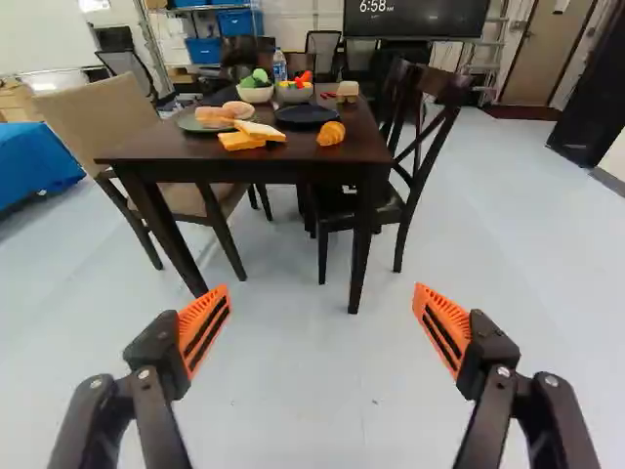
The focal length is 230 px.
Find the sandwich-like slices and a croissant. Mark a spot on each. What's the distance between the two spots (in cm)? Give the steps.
Sandwich-like slices: at (241, 142), depth ~ 61.3 cm
Croissant: at (330, 133), depth ~ 64.5 cm
Difference across the image ~ 24.0 cm
Depth difference = 64.5 - 61.3 = 3.2 cm
Total distance = sqrt(difference across the image**2 + depth difference**2) = sqrt(24.0**2 + 3.2**2) = 24.2 cm
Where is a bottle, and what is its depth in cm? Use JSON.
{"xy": [279, 65], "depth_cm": 99.2}
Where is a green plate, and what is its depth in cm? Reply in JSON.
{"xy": [187, 125], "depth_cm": 73.6}
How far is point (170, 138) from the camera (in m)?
0.69
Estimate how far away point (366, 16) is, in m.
2.71
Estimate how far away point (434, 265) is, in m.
1.27
